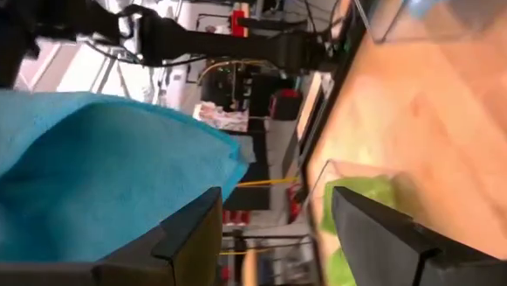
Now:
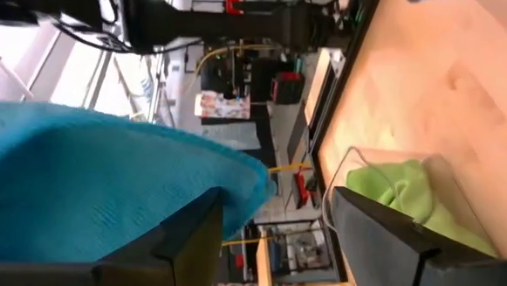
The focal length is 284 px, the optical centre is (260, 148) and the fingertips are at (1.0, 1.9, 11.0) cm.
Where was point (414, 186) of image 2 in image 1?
[381, 197]
